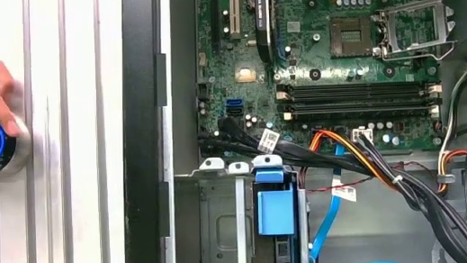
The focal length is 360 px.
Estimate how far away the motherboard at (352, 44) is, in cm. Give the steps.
Real size ~ 23.8 cm
Edges: (198, 44), (440, 44)
Apparent size = 440 - 198 = 242 px
Distance from the camera = focal length * real size / apparent size = 360 * 23.8 / 242 = 35.4 cm
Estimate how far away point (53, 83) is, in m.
0.390
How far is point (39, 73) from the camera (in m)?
0.391
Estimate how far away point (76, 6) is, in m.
0.395
